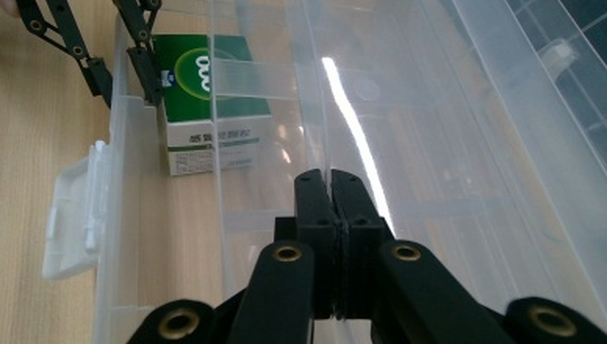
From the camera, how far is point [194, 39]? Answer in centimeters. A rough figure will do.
27 cm
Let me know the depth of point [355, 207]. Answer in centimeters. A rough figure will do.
9 cm
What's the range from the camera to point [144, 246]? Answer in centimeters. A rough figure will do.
26 cm
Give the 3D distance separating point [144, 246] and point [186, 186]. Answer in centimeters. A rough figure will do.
6 cm
